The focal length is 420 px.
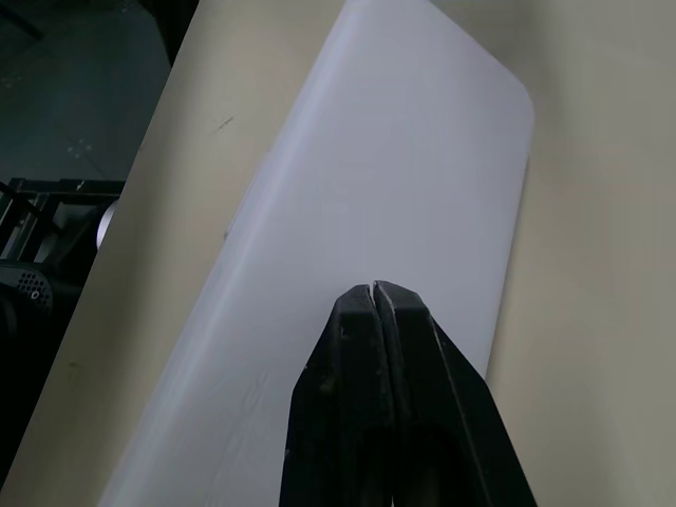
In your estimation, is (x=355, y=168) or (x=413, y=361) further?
(x=355, y=168)

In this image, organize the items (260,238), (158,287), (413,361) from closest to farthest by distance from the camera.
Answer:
(413,361)
(260,238)
(158,287)

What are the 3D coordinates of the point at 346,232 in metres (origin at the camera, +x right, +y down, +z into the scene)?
(0.004, -0.005, 0.103)

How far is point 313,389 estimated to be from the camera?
0.211ft

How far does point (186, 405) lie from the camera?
8.2 centimetres

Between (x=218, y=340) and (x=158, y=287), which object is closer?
(x=218, y=340)

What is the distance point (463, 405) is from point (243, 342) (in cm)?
4.7

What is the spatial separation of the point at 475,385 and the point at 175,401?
2.23 inches

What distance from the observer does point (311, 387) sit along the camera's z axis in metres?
0.064

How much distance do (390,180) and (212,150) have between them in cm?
15.0

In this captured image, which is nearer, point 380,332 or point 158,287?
point 380,332

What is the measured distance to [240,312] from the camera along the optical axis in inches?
3.49

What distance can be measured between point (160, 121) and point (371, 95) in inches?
7.10

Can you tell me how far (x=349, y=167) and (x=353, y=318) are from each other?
0.157 ft

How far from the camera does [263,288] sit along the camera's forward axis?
92 millimetres

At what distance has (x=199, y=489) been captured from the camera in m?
0.081

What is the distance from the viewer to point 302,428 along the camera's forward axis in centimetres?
6.0

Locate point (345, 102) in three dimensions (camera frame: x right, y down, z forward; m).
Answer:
(0.003, -0.039, 0.109)

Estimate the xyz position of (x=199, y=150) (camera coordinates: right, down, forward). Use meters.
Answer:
(-0.075, -0.057, 0.234)

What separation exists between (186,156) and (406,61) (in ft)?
0.497

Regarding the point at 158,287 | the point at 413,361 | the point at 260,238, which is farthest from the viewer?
the point at 158,287

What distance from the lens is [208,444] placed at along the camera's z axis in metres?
0.083

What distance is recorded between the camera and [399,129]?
0.384 feet
